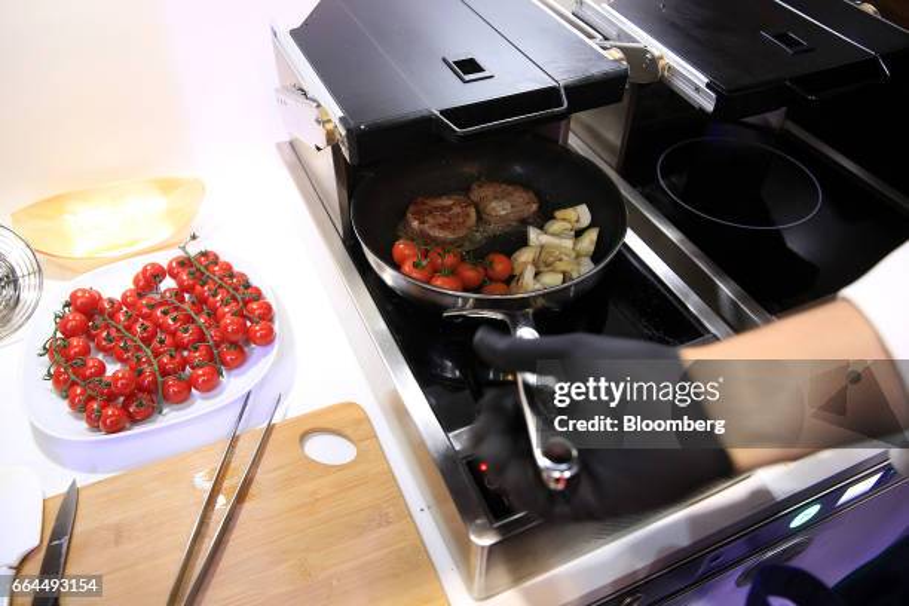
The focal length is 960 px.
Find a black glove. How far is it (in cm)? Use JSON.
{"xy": [605, 458], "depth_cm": 75.5}
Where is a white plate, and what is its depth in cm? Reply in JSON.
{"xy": [153, 429], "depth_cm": 96.1}
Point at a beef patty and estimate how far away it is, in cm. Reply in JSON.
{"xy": [504, 201], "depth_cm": 107.1}
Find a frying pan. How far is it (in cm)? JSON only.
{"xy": [553, 195], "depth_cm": 110.1}
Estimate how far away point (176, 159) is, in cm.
126.4
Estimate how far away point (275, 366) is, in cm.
103.8
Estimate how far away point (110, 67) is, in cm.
115.5
